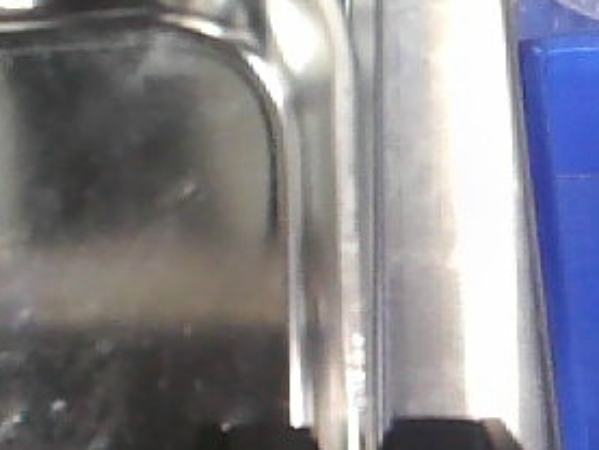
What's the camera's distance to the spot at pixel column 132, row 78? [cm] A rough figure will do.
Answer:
24 centimetres.
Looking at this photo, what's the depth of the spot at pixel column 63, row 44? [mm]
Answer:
246 millimetres.
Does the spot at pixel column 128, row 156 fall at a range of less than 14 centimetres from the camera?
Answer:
No.
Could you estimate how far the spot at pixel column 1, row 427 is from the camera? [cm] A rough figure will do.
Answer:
22 centimetres.
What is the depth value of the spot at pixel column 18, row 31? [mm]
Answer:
247 millimetres.
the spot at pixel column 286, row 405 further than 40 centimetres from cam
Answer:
No.
